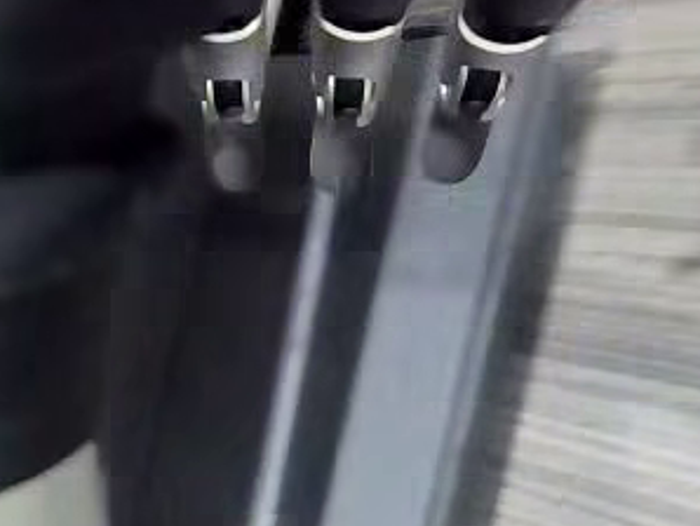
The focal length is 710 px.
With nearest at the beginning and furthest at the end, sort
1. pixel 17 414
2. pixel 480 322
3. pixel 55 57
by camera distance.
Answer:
pixel 55 57 < pixel 17 414 < pixel 480 322

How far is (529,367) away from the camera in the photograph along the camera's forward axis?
0.648 meters

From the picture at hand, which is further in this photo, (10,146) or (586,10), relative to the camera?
(586,10)

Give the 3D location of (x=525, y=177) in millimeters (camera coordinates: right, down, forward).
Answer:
(121, -60, 536)

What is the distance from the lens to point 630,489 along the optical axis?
591 mm

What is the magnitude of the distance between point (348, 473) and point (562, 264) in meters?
0.264

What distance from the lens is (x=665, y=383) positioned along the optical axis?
0.597 meters

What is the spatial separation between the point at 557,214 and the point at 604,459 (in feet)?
0.692

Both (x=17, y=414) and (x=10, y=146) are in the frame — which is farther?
(x=17, y=414)

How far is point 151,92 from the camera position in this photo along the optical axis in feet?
0.246

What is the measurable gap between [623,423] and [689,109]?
0.851 feet

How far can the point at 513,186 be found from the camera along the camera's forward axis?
0.538 m

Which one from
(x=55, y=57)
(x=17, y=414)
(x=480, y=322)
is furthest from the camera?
(x=480, y=322)

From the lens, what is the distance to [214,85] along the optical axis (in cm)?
14.2

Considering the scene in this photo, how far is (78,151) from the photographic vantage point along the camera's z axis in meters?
0.067

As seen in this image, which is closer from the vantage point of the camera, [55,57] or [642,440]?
[55,57]

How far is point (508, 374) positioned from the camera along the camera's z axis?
2.111 ft

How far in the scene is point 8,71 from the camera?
55mm

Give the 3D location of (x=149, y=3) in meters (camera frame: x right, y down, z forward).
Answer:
(-0.018, -0.023, 0.064)

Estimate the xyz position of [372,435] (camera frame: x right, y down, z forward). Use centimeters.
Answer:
(1.7, 13.4, 55.3)

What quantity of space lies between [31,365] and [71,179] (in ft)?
0.122

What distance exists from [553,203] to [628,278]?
91 mm

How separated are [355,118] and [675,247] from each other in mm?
516
